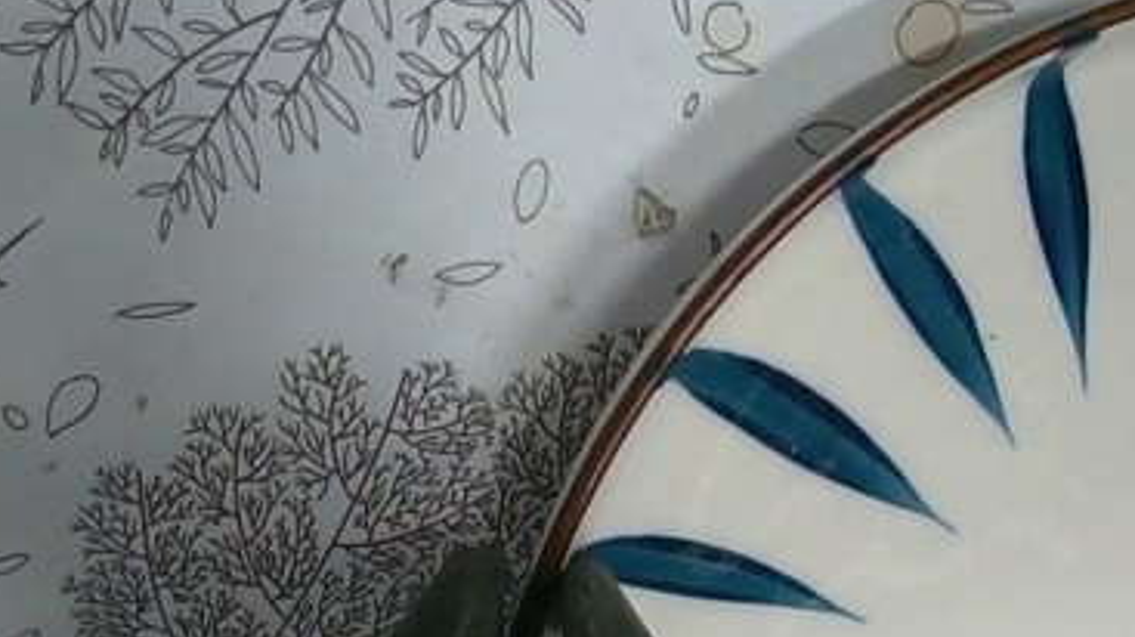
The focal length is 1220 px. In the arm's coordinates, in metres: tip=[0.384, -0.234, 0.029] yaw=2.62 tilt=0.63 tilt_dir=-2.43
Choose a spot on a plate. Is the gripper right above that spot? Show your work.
Plate: pixel (1102, 443)
Where the gripper would land: (520, 562)
Gap right in the image ≈ 0.081 m
Gap up in the image ≈ 0.012 m
Image right, in the arm's axes = (cos(yaw), sin(yaw)) = (cos(2.62), sin(2.62)) = (-0.867, 0.498)
Image up, in the arm's axes = (-sin(yaw), cos(yaw)) = (-0.498, -0.867)
Move = gap right · image right + gap up · image up = 0.081 · (-0.867, 0.498) + 0.012 · (-0.498, -0.867) = (-0.076, 0.030) m
Goal = tip + move = (0.384, -0.234) + (-0.076, 0.030) = (0.308, -0.204) m
Distance to move = √((-0.076)² + 0.030²) = 0.082 m
Lined up (within 0.02 m)? 0.082 ≥ 0.02, so no
